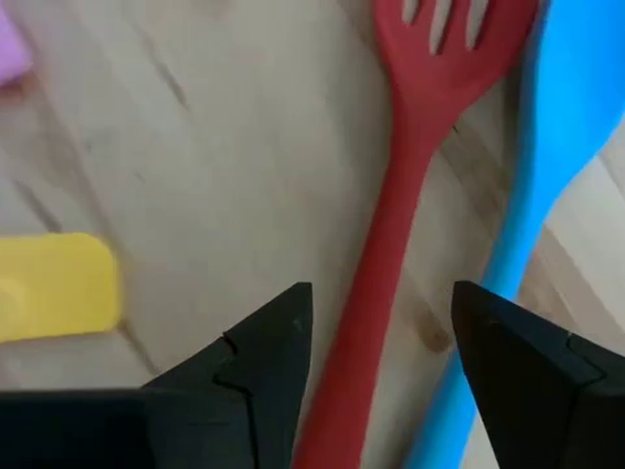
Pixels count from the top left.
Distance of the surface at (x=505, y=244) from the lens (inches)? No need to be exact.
The surface at (x=505, y=244) sits about 5 inches away.
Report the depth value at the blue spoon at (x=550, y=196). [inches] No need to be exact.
Around 5 inches.
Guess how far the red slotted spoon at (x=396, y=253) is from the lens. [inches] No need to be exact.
6 inches from the camera.
